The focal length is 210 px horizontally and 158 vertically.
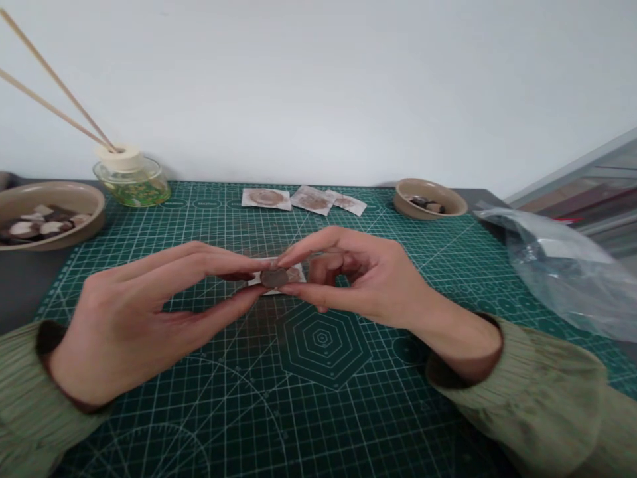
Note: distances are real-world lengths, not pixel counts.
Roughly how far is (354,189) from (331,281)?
0.882ft

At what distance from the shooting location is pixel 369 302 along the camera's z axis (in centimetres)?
15.8

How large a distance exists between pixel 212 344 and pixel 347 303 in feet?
0.42

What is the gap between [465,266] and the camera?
333 mm

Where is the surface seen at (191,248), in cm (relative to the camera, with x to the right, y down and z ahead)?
(-8.1, 0.8, 11.9)

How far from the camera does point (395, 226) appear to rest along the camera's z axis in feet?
1.17

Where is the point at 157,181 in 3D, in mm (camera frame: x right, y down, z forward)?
(-198, -95, 223)

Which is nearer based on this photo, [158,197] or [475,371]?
[475,371]

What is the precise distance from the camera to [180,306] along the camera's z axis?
0.18 meters

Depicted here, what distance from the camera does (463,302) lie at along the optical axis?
28.2 centimetres

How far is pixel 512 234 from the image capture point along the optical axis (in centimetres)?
41.5

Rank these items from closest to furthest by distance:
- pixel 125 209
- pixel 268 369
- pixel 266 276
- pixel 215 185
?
1. pixel 266 276
2. pixel 268 369
3. pixel 125 209
4. pixel 215 185

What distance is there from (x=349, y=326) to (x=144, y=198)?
0.31 metres

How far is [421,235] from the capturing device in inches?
14.05

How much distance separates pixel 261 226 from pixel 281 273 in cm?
14.5

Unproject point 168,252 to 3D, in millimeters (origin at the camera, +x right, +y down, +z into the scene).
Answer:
(-92, 11, 112)

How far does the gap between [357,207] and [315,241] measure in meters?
0.23

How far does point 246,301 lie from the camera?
13.9 centimetres

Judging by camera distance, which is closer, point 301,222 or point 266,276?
point 266,276

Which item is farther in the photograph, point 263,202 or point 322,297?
point 263,202

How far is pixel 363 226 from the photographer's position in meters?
0.33

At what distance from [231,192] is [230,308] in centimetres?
24.4

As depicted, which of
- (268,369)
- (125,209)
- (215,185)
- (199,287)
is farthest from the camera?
(215,185)
